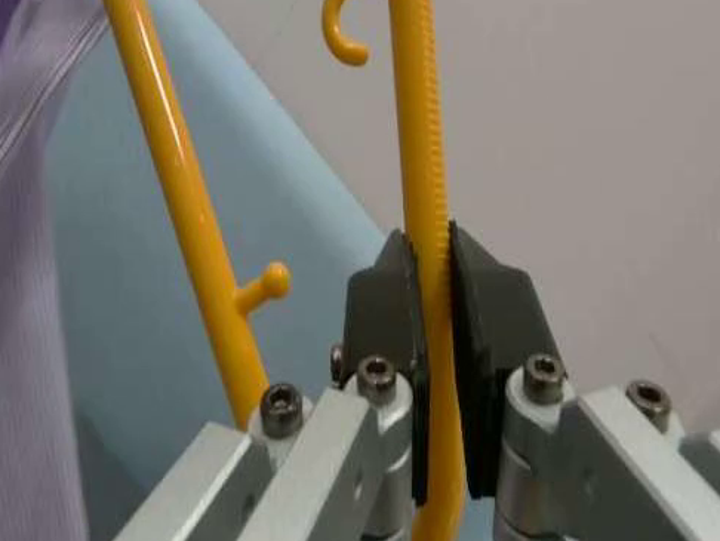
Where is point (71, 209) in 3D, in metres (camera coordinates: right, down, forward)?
(-0.362, -0.058, 0.620)

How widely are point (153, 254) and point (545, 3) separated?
53.8 cm

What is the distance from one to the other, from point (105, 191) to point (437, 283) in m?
0.597

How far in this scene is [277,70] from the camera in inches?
26.15

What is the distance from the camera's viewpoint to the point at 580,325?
646 mm

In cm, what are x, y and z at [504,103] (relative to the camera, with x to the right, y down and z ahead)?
(18.6, -16.1, 60.6)

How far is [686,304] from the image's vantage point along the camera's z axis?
0.617 metres

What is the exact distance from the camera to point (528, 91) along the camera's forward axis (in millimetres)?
597

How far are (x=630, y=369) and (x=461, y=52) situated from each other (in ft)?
1.300

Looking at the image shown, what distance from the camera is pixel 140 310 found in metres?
0.618

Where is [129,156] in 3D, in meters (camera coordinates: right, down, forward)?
(-0.284, -0.106, 0.608)

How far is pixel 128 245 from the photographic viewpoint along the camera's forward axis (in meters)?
0.614

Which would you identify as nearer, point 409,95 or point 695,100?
point 409,95

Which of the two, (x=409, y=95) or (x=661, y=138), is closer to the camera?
(x=409, y=95)

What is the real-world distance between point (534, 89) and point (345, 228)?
27.2cm

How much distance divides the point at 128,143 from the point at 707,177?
72.5 cm

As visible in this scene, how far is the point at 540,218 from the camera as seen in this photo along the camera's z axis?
623 mm

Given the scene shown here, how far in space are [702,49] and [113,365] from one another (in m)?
0.789

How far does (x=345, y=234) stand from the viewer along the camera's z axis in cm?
59.8

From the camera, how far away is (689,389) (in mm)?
629
